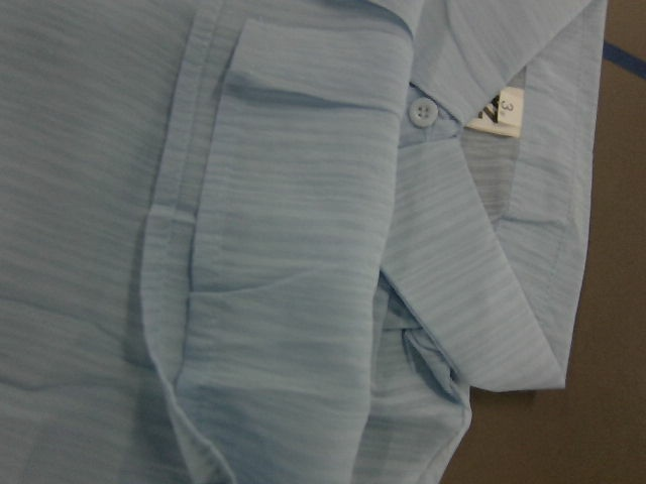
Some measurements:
Query: What distance is the white button at (422, 112) from the camera at?
Options: 19 cm | 5 cm | 10 cm
Result: 19 cm
Query: What's the camera's distance to the size label at (499, 114)?
Options: 75 cm | 20 cm | 39 cm
Result: 20 cm
Query: Does the camera see the spot at pixel (562, 89) from a shorter distance than the spot at pixel (28, 159)?
Options: Yes | No
Result: No
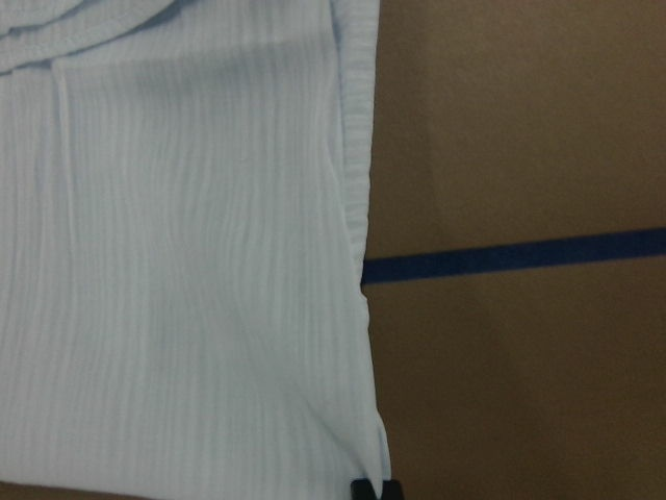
Query: What distance is the shirt at (187, 260) from the camera at?
Options: 54 cm | 39 cm | 28 cm | 20 cm
Result: 20 cm
Query: What's the camera's distance to the spot at pixel (445, 232)?
Options: 18 cm | 30 cm | 11 cm | 7 cm
Result: 18 cm
Query: Does the camera see the spot at pixel (445, 434) from a shorter distance than the spot at pixel (26, 378)?
Options: No | Yes
Result: Yes
